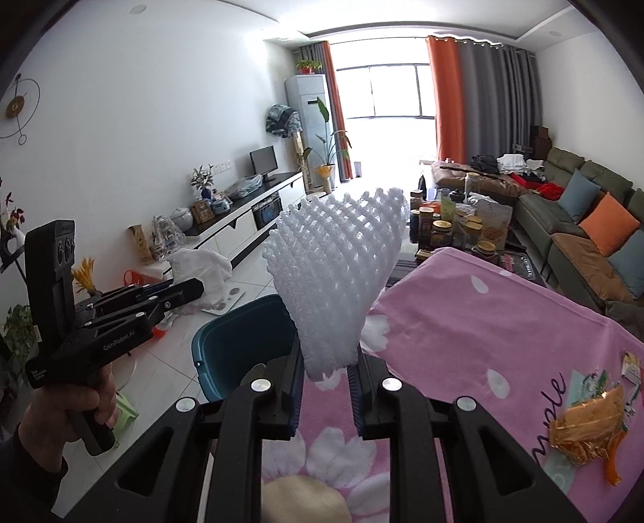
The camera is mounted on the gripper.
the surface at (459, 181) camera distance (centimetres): 179
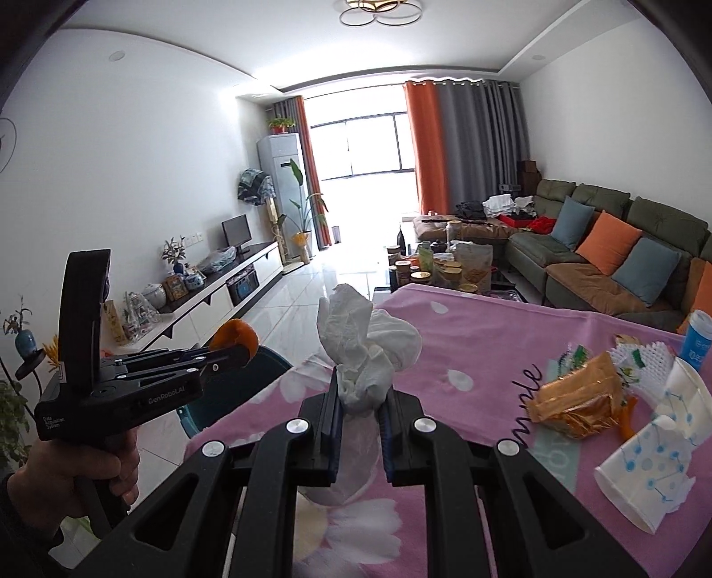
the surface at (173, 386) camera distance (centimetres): 11
